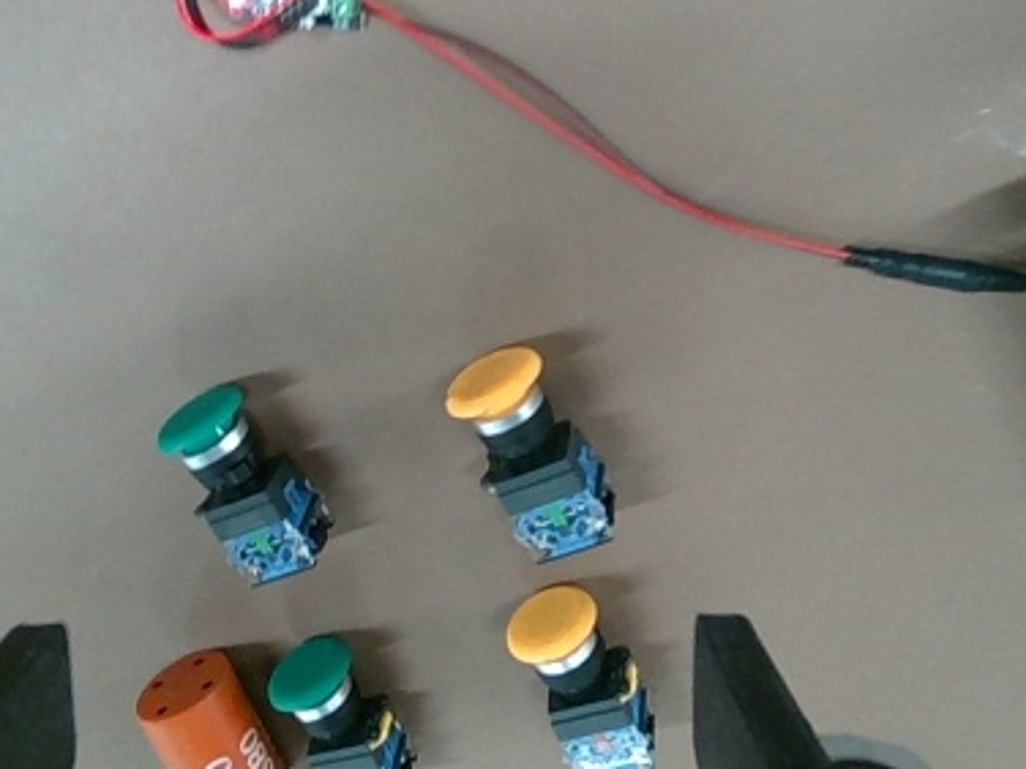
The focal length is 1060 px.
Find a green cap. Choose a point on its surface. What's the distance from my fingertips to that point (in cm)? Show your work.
Where the fingertips would meet: at (390, 643), depth ≈ 16.4 cm
Green cap: at (208, 415), depth ≈ 41.8 cm
Ahead = object depth - fingertip depth = 41.8 - 16.4 = 25.4 cm
Right of the fingertips ≈ -8.7 cm
Down from the fingertips ≈ 0.6 cm
Distance = sqrt(ahead^2 + right^2 + down^2) = sqrt(25.4^2 + (-8.7)^2 + 0.6^2) = 26.9 cm
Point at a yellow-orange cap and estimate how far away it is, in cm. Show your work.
Position in the image: (492, 383)
Opposite edges: (462, 418), (531, 349)
Apparent span = sqrt((531 - 462)^2 + (418 - 349)^2) = 98 px
Actual span ≈ 3.6 cm
Depth = focal length * actual span / apparent span = 1060 * 3.6 / 98 = 38.9 cm
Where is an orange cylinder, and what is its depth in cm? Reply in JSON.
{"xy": [203, 724], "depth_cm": 45.9}
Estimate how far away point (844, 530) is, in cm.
40.7
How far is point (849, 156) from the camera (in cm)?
35.7
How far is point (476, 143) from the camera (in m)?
0.381
